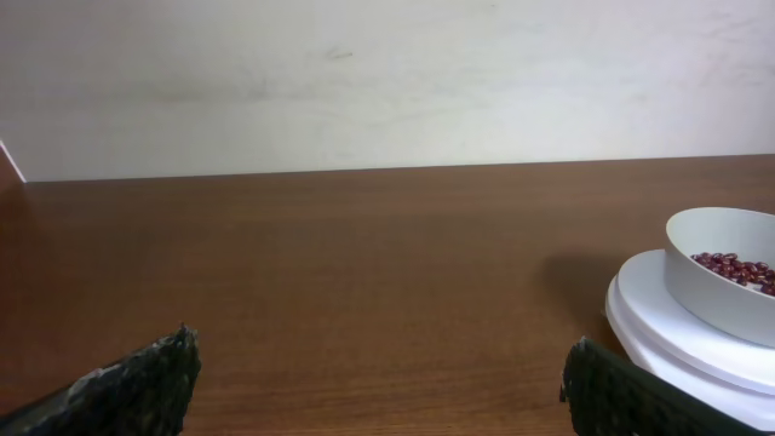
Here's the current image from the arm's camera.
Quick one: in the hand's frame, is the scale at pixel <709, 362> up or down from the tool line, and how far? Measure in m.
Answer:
Down 0.120 metres.
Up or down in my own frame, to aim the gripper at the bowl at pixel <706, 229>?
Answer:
Down.
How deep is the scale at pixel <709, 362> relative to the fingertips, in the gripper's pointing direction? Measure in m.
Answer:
0.113 metres.
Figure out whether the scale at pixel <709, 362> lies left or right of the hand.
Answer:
Right.
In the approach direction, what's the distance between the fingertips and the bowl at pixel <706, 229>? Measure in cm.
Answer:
21.3 centimetres.
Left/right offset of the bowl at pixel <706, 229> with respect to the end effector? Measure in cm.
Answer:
Right 26.2 centimetres.
